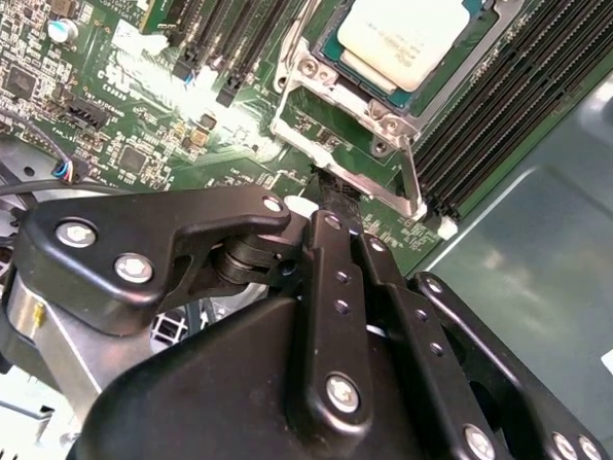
Input: Need depth of the cpu cover at pixel x=308, y=74 from the camera. Use a full sentence.
Output: The distance from the camera to the cpu cover at pixel x=308, y=74 comes out to 176 mm.
Input: please estimate depth for the point at x=500, y=372
Use a full sentence.
Output: In this image, the depth of the point at x=500, y=372 is roughly 99 mm.
Input: What is the distance between the camera and the point at x=610, y=162? Use a full sentence.
Output: The distance between the lens and the point at x=610, y=162 is 163 mm.
Input: Check if the point at x=602, y=343 is closer to camera than the point at x=217, y=162.
Output: Yes
